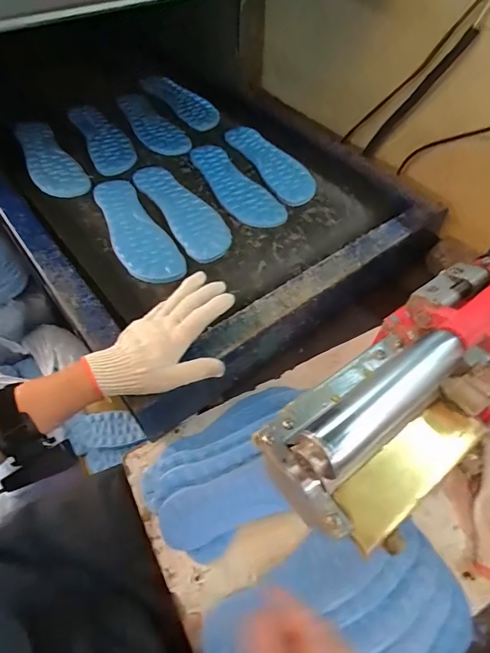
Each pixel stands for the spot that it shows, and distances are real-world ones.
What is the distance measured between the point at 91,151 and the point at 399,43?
0.66 m

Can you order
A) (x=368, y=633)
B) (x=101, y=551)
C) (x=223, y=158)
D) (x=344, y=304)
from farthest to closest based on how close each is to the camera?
(x=223, y=158), (x=344, y=304), (x=101, y=551), (x=368, y=633)

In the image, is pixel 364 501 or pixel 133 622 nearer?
pixel 364 501

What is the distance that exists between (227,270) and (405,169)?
39.5cm

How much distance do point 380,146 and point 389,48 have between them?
28.9 centimetres

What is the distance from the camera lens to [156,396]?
0.46m

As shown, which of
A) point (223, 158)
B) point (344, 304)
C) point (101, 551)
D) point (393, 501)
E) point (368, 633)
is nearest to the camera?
point (393, 501)

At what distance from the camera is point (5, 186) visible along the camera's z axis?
0.68 meters

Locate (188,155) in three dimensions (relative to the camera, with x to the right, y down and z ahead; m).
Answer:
(-0.105, -0.316, 0.746)

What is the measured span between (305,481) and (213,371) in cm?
16.8

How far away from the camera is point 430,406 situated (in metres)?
0.36

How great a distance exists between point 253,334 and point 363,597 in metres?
0.30

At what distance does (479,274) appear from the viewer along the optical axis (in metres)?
0.42

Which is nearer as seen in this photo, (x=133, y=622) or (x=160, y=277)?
(x=133, y=622)

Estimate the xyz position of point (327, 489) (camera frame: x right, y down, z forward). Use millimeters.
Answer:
(63, 126, 311)

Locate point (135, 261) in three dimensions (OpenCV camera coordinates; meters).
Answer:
(-0.157, -0.093, 0.577)

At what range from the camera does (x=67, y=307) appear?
52.5cm

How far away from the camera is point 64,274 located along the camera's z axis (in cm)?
55.2

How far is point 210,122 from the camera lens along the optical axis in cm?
85.2

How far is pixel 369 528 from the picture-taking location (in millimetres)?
296

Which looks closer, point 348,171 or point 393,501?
point 393,501

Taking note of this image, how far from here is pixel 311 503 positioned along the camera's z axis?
0.993ft

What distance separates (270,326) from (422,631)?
0.35 meters
